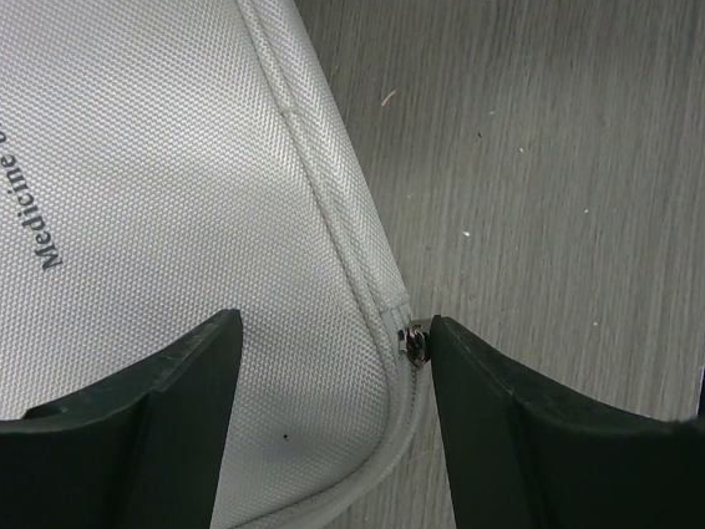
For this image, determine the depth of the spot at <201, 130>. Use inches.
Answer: 5.2 inches
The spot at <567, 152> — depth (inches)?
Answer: 9.5 inches
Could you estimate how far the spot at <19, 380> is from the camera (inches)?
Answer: 5.5 inches
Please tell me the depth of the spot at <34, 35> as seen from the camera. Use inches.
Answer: 5.3 inches
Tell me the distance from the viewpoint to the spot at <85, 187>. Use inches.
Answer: 5.3 inches
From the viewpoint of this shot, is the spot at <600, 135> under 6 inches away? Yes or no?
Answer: No
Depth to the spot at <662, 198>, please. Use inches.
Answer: 9.6 inches
